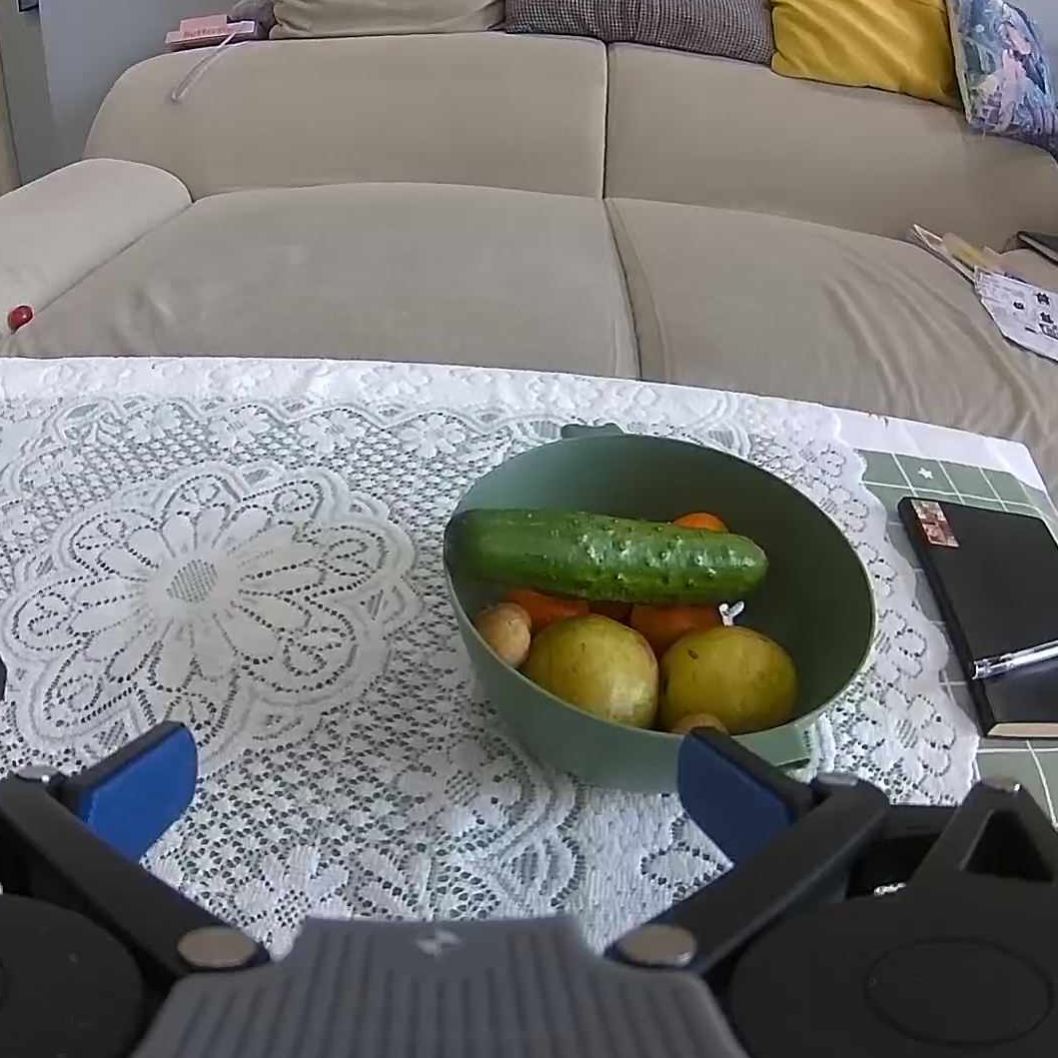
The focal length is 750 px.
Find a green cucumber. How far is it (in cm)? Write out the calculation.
Location: (569, 553)
Opposite edges: (600, 601), (611, 516)
Size in the image = sqrt((611 - 600)^2 + (601 - 516)^2) = 86 px
Physical size: about 3.7 cm
Distance from the camera = focal length * physical size / size in the image = 750 * 3.7 / 86 = 32.3 cm
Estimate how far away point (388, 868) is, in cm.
29.4
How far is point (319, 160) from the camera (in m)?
1.169
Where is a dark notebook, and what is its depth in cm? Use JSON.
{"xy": [1008, 589], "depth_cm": 38.9}
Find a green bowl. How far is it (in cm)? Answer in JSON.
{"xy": [813, 598], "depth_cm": 33.8}
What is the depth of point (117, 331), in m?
0.734
